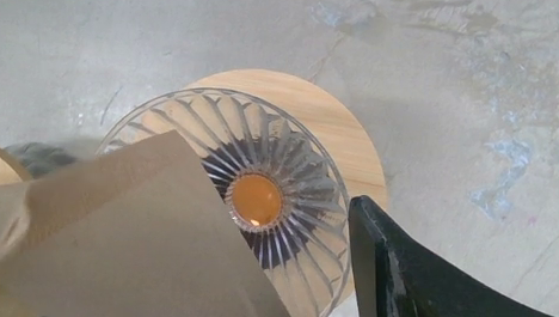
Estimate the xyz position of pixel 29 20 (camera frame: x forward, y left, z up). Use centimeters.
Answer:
(38.6, 18.2, 9.9)

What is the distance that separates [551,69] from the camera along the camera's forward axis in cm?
35.3

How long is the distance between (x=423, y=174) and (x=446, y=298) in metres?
0.277

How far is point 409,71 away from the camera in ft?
1.189

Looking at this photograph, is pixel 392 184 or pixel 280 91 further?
pixel 392 184

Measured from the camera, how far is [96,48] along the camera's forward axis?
382 mm

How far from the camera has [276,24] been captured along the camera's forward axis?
0.370m

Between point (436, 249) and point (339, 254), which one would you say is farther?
point (436, 249)

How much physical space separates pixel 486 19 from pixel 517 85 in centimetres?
4.9

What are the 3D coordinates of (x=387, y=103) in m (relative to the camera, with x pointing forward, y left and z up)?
(0.364, -0.075, 0.038)

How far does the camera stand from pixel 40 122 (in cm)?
38.7

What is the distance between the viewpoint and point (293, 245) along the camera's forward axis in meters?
0.232

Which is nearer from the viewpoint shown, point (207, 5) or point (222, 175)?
point (222, 175)

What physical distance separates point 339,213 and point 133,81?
216mm

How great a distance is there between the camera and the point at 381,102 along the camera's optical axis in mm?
364

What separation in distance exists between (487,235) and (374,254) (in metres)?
0.271

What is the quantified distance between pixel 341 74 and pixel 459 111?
8.5 cm

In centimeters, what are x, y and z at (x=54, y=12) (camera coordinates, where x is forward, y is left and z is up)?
(38.4, 16.2, 10.4)

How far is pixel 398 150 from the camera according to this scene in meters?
0.364

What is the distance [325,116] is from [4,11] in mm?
287

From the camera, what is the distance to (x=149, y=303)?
0.325ft
